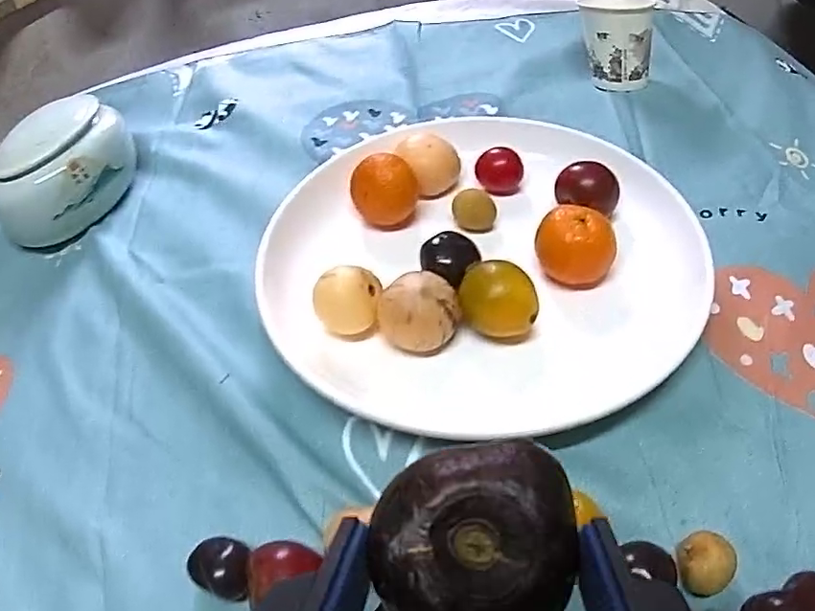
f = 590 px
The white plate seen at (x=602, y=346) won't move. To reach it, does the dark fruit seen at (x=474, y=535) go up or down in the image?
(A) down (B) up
B

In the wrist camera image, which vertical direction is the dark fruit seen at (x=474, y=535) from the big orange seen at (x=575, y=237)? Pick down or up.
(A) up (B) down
B

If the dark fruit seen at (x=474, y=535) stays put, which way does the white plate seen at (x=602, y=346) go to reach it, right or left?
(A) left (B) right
A

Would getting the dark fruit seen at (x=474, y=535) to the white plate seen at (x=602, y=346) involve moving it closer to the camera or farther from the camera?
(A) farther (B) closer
A

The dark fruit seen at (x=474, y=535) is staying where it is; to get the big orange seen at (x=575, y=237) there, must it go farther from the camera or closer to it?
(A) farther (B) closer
B

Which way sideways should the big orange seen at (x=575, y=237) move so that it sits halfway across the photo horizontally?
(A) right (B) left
B

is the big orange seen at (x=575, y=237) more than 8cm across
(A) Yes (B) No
B

